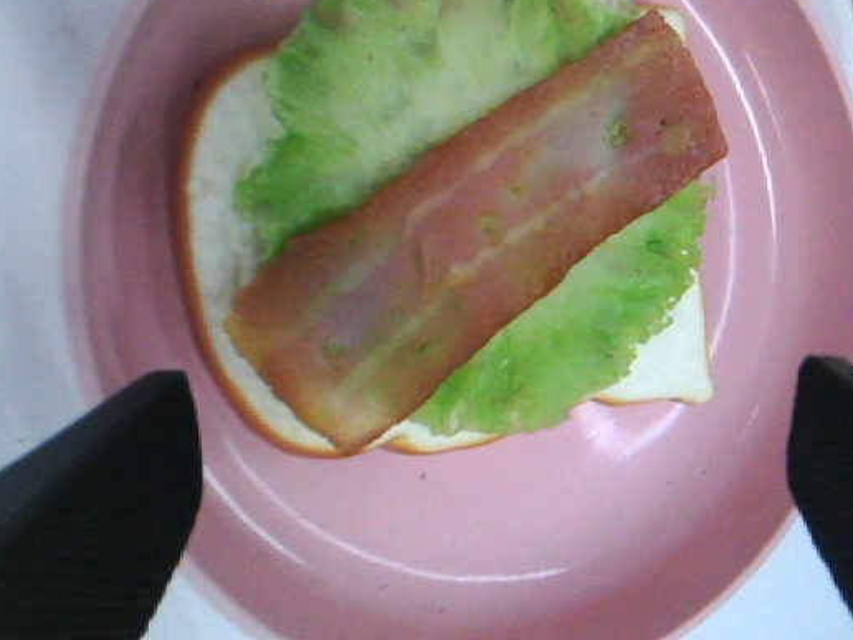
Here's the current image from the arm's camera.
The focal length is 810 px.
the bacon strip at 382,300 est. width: 43 mm.
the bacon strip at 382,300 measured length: 126 mm.
